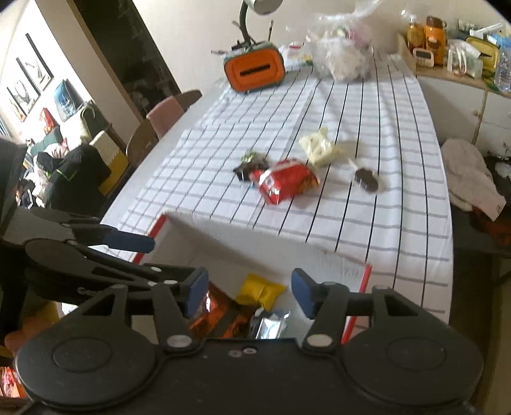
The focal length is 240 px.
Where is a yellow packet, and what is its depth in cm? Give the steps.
Position in the image: (260, 289)
Endpoints: (241, 286), (276, 300)
Span in the image = sqrt((276 - 241)**2 + (300 - 286)**2) = 38 px
Real span ~ 5.0 cm
Distance = focal length * real span / span in the image = 240 * 5.0 / 38 = 31.6 cm
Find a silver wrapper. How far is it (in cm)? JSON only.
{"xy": [268, 324], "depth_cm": 25.7}
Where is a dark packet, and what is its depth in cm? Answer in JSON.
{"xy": [249, 169], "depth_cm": 44.3}
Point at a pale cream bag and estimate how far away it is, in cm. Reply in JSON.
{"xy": [319, 148], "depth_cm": 41.8}
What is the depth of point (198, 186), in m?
0.509
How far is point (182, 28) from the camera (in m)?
0.920
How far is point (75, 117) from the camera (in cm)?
157.8
